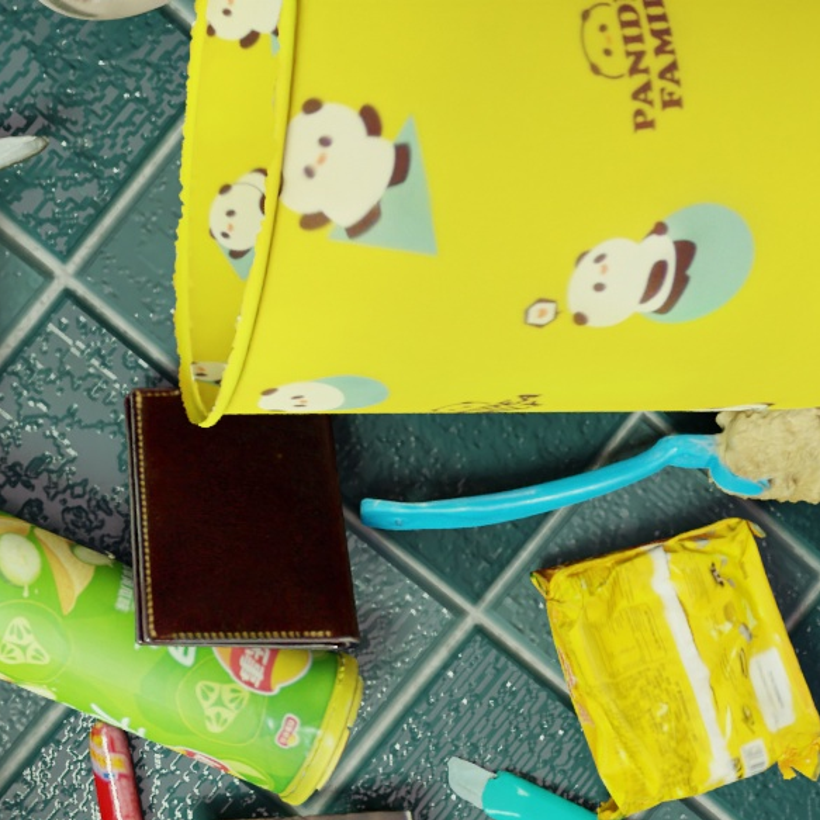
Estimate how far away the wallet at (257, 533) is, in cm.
56.1
